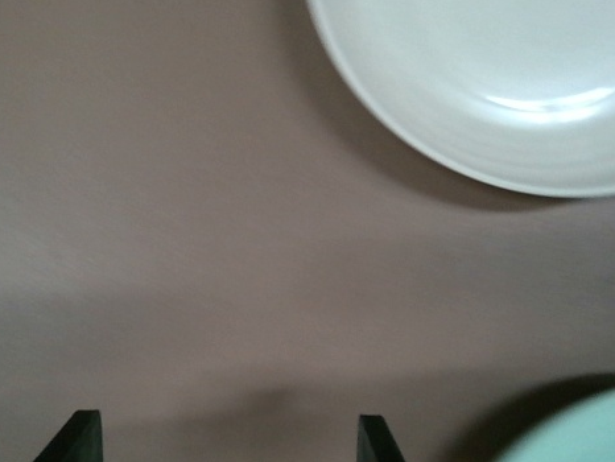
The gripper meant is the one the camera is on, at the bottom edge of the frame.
end effector tip to the plate at (516, 50) distance: 0.193 m
